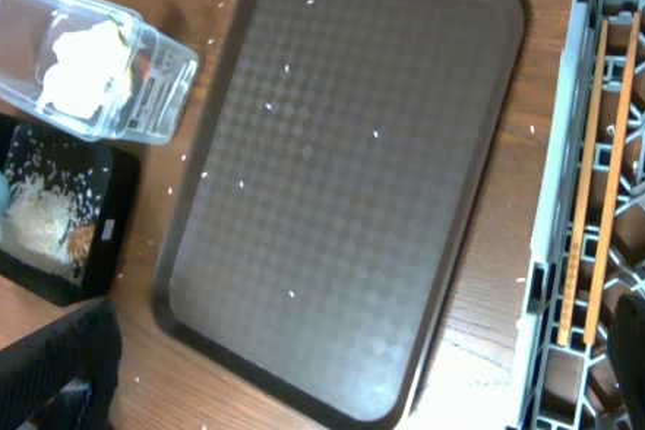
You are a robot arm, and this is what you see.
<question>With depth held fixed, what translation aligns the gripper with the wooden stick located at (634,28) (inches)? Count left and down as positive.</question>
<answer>-7.5, -0.7</answer>
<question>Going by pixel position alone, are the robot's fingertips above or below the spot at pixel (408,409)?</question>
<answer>above</answer>
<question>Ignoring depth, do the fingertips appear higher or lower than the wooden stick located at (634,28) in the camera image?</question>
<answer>lower</answer>
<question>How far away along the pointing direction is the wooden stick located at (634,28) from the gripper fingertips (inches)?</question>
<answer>11.1</answer>
